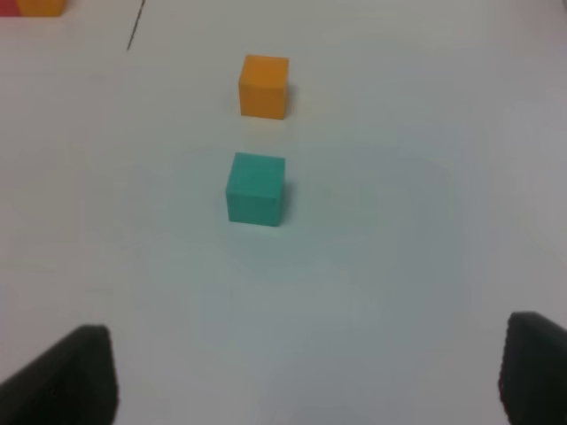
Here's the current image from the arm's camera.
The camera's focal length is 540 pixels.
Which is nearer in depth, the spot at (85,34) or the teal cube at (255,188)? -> teal cube at (255,188)
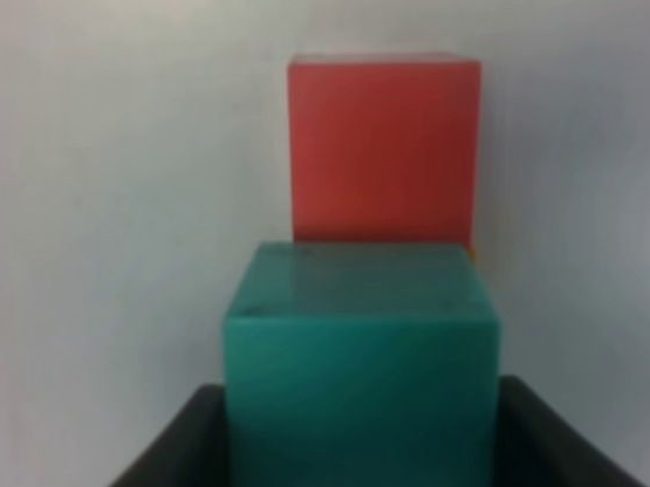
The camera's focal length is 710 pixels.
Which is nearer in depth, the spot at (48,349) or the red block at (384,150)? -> red block at (384,150)
